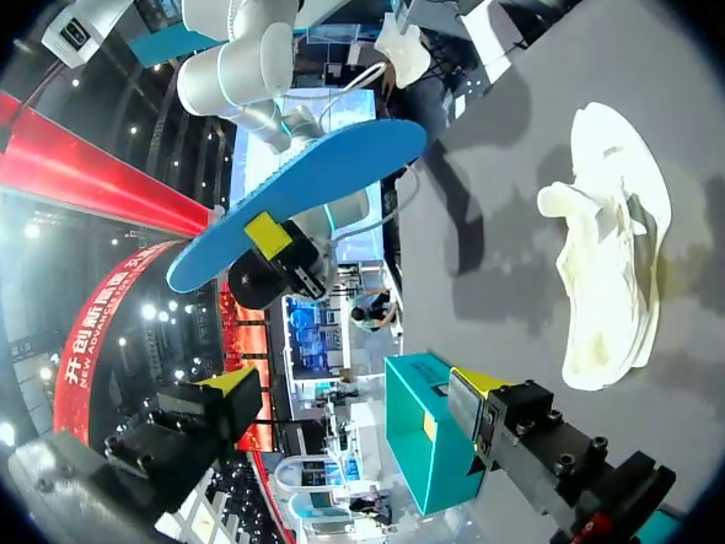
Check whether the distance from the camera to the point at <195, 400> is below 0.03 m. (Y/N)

N

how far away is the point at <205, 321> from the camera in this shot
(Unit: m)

Approx. 6.132 m

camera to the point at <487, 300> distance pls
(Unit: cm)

Approx. 47.0 cm

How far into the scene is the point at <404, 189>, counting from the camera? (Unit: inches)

Approx. 36.3 in

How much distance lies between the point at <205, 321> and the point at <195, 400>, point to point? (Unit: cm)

Approx. 752.2 cm

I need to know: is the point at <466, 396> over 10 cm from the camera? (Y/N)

N

